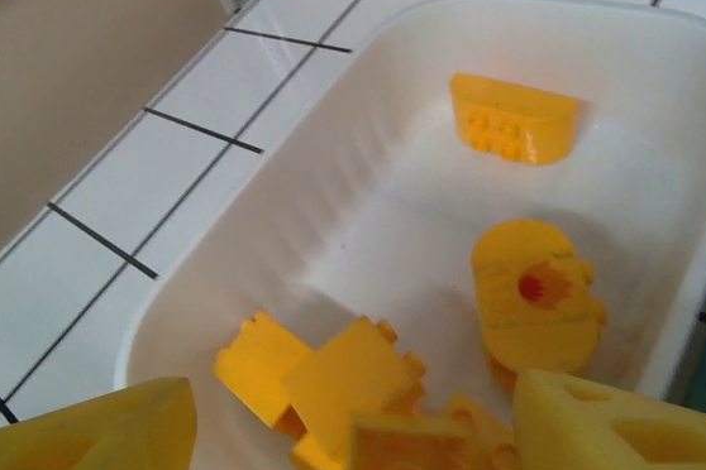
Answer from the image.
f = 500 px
Pushing the yellow bricks seen at column 354, row 383 to the white tray seen at column 315, row 198 moves it, in depth from the camera, farther
In image coordinates, the gripper lies on the following side of the white tray seen at column 315, row 198: right.
Sliding the yellow bricks seen at column 354, row 383 over to the white tray seen at column 315, row 198 would move it in the image in this vertical direction: up.
